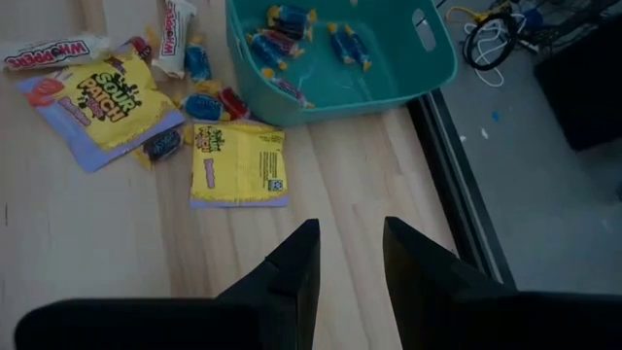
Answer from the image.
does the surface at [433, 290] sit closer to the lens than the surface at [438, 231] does yep
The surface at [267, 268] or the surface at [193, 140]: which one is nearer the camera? the surface at [267, 268]
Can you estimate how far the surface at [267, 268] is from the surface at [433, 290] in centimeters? approximately 4 cm
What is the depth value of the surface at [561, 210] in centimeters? approximately 170 cm
